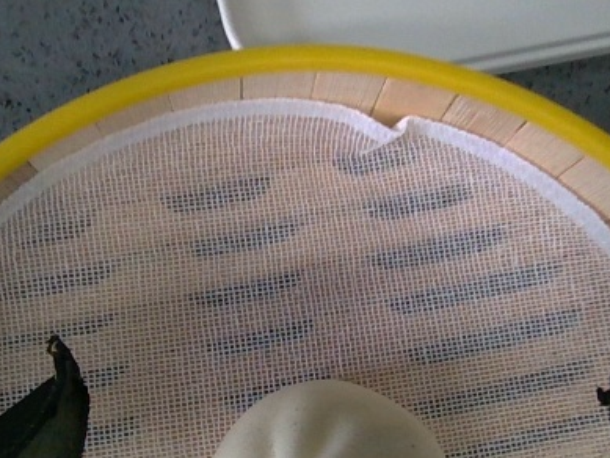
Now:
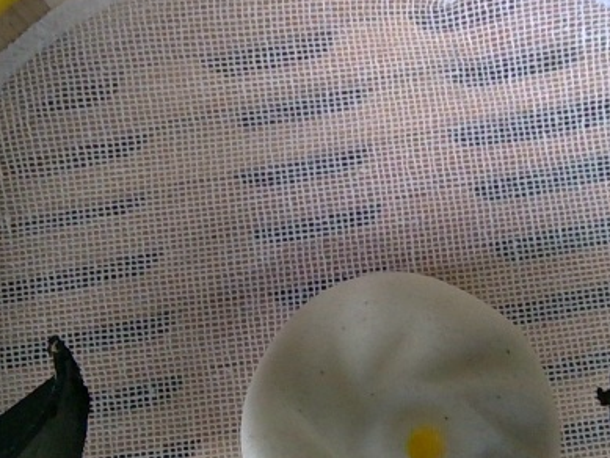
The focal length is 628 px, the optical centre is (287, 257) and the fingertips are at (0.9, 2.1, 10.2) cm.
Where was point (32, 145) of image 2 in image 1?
[17, 276]
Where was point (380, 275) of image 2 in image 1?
[310, 382]
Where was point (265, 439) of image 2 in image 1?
out of view
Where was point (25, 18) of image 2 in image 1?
[18, 180]
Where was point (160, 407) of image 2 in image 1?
out of view
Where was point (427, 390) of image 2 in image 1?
out of view
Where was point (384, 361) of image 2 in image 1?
out of view
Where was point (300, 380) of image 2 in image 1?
out of view
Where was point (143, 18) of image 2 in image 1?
[113, 171]
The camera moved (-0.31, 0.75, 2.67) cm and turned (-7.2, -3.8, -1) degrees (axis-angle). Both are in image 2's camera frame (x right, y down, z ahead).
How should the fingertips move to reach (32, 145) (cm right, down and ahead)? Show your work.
Same point in image 1: (17, 276)
Lens distortion: small
Corrected for the turn = (17, 276) rotated by (7.2, 3.8, 1) degrees = (64, 193)
Disparity in y = 193 - 145 = 48 px
Pixels from centre = 193 - 257 = -64 px
Depth = (focal length × move down - pixels from centre × move ahead) / disparity = (628 × 0.75 - (-64) × 2.67) / 48 = (471 - (-170.88)) / 48 = 641.88 / 48 = 13.4 cm
Right of the camera = (x - centre x) × depth / focal length = (32 - 287) × 13.4 / 628 = -5.4 cm
Down from the camera = (y - centre y) × depth / focal length = (145 - 257) × 13.4 / 628 = -2.4 cm
Offset = (right, down, depth) - fingertips = (-5.4, -2.4, 13.4) - (0.9, 2.1, 10.2) = (-6.3, -4.5, 3.2) cm
Between the fingers? no
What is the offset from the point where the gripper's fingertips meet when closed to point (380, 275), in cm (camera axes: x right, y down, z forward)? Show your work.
Same point in image 1: (310, 382)
Lens distortion: small
Corrected for the turn = (310, 382) rotated by (7.2, 3.8, 1) degrees = (350, 303)
Disparity in x = 350 - 380 = -30 px
Pixels from centre = 350 - 287 = 63 px
Depth = (focal length × move right - pixels from centre × move ahead) / disparity = (628 × (-0.31) - 63 × 2.67) / (-30) = (-194.68 - 168.21) / (-30) = -362.89 / (-30) = 12.1 cm
Right of the camera = (x - centre x) × depth / focal length = (380 - 287) × 12.1 / 628 = 1.8 cm
Down from the camera = (y - centre y) × depth / focal length = (275 - 257) × 12.1 / 628 = 0.3 cm
Offset = (right, down, depth) - fingertips = (1.8, 0.3, 12.1) - (0.9, 2.1, 10.2) = (0.9, -1.8, 1.9) cm
Between the fingers? no
